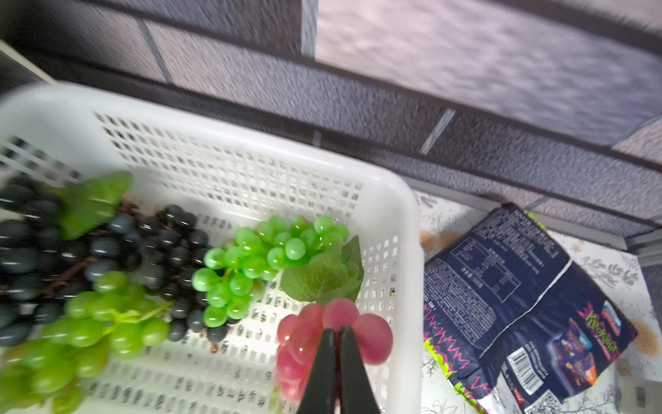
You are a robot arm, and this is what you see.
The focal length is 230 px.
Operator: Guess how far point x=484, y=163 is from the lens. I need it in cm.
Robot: 32.7
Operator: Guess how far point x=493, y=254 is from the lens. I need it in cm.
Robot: 26.2
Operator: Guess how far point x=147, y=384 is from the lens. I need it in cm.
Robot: 20.4
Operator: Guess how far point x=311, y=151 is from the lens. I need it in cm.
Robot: 21.1
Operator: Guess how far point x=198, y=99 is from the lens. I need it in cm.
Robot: 32.3
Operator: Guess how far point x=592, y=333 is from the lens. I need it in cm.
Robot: 24.1
